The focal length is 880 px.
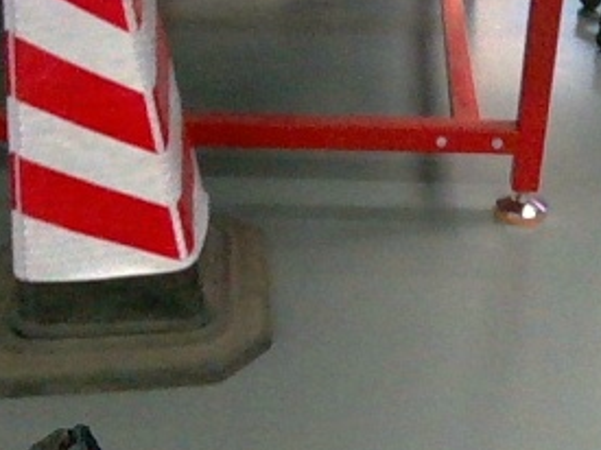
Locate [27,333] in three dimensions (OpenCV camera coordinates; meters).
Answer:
(-0.317, 0.128, 1.039)

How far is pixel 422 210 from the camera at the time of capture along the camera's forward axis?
4.424ft

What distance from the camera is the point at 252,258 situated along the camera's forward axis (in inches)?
46.86

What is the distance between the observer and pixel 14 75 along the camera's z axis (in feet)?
3.067

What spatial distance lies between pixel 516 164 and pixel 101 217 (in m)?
0.618

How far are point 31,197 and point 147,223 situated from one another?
0.414 feet

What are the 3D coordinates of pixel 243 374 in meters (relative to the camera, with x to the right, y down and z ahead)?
(-0.066, 0.175, 1.016)

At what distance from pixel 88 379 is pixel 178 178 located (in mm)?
248

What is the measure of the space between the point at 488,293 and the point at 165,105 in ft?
1.576

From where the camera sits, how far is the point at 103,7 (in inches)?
36.07

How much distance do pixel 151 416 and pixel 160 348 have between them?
0.291ft

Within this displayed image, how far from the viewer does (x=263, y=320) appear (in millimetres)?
1070

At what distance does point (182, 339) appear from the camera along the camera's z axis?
1032mm

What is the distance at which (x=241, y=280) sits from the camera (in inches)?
44.79

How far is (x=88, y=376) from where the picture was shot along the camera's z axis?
0.992m

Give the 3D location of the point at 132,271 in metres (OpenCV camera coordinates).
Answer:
(-0.192, 0.055, 1.018)

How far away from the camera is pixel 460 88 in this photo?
1.426 meters
